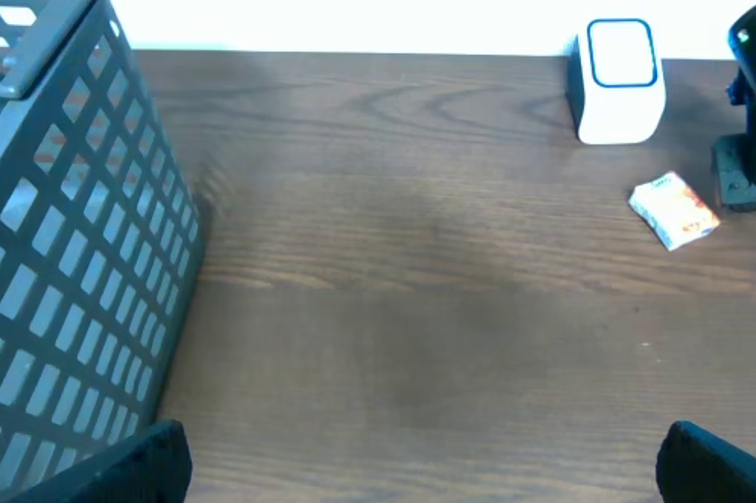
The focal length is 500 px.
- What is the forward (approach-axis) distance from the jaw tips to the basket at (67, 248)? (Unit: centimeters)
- About 17.9 centimeters
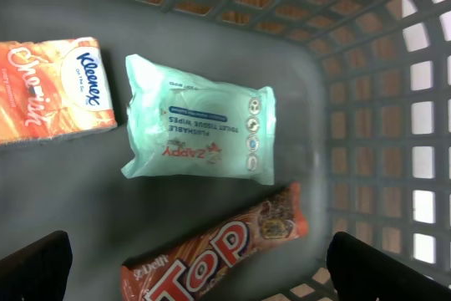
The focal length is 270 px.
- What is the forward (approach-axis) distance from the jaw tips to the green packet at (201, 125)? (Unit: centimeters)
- About 11.6 centimeters
